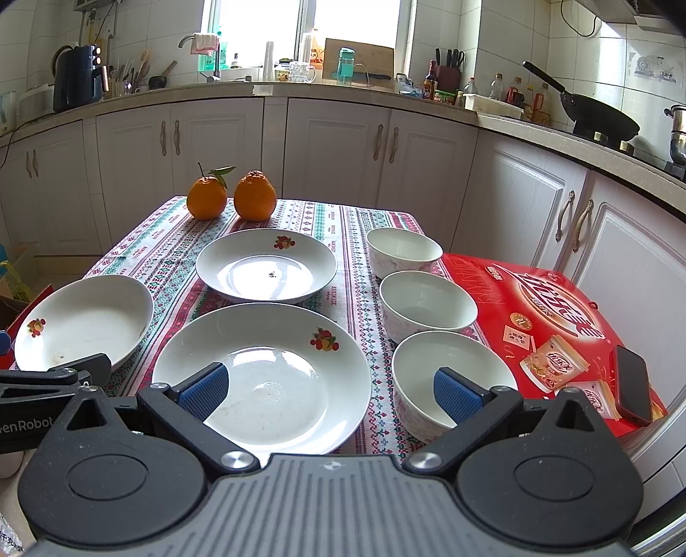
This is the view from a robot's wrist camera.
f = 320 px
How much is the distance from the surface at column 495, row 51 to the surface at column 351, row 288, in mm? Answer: Straight line: 1491 mm.
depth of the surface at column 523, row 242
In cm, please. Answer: 84.1 cm or so.
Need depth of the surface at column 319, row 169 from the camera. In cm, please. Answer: Around 114.6 cm.
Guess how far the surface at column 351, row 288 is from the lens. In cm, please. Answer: 42.1 cm or so.
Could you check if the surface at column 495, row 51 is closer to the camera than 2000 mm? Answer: Yes
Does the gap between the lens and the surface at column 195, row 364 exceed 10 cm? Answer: Yes
